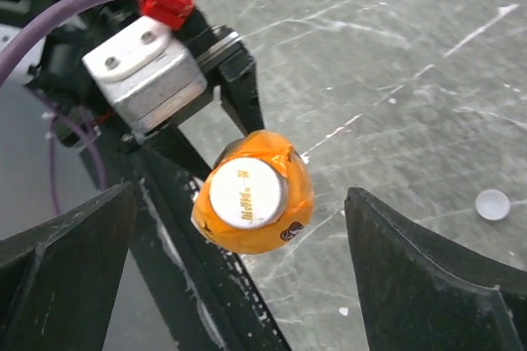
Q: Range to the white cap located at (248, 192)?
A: It's 18.1 cm away.
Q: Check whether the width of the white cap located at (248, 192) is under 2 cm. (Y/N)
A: N
